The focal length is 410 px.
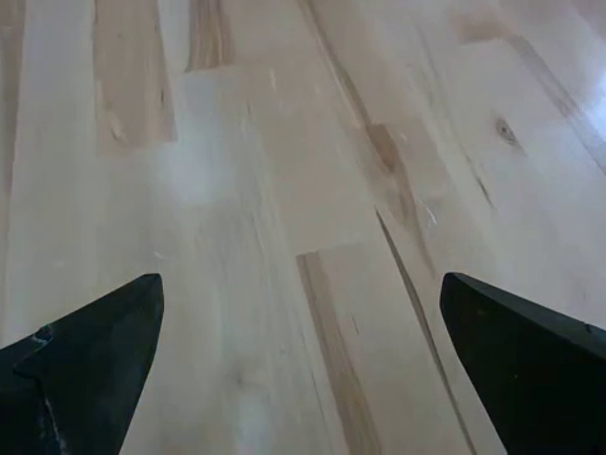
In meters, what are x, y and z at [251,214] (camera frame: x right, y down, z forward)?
(-0.025, -0.006, 0.198)

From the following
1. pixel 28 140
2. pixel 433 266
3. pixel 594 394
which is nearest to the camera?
pixel 594 394

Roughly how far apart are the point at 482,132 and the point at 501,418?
0.17 meters

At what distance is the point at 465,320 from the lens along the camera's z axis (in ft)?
0.33

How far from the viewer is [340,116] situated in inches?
8.96

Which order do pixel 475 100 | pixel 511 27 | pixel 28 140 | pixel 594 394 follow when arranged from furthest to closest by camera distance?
pixel 511 27, pixel 475 100, pixel 28 140, pixel 594 394

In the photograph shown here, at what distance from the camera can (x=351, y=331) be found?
0.573 feet

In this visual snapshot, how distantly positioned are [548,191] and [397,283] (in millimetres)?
94

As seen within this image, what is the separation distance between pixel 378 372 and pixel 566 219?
0.392 ft

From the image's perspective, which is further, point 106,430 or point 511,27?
point 511,27

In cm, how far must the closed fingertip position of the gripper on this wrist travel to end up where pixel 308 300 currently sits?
7.1

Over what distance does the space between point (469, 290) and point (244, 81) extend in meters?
0.18

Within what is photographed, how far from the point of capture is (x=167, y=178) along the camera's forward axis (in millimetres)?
204

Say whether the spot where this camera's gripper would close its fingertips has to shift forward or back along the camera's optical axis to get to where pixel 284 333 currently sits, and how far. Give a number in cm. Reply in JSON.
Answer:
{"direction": "forward", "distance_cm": 6.3}

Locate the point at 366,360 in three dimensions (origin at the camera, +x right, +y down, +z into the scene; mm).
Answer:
(26, 54, 169)

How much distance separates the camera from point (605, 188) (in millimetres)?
213

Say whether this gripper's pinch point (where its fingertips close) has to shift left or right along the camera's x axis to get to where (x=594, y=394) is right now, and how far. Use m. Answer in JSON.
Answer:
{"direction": "right", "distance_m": 0.043}

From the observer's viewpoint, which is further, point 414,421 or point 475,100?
point 475,100

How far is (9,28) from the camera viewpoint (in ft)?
0.82

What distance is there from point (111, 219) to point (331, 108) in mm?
130

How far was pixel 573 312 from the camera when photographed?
7.22 inches

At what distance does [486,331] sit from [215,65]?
213mm

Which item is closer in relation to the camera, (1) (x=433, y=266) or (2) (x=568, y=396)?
(2) (x=568, y=396)

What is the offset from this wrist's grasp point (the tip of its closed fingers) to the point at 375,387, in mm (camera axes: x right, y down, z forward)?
(26, 45, 55)

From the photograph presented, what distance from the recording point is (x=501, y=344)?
0.09 meters

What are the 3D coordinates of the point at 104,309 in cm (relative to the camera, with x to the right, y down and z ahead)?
(-4.0, 1.6, 7.9)

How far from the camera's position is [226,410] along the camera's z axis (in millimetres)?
158
